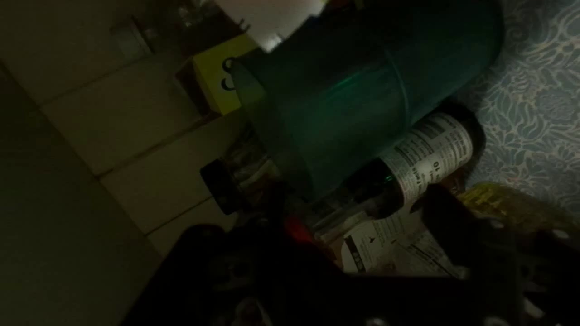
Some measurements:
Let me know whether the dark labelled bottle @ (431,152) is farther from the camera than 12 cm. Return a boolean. True
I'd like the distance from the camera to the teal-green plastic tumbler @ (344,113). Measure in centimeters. 15.1
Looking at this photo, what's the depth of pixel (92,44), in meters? 0.291
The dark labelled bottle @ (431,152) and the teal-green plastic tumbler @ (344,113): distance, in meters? 0.104
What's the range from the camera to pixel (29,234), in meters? 0.232
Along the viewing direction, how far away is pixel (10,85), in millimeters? 275
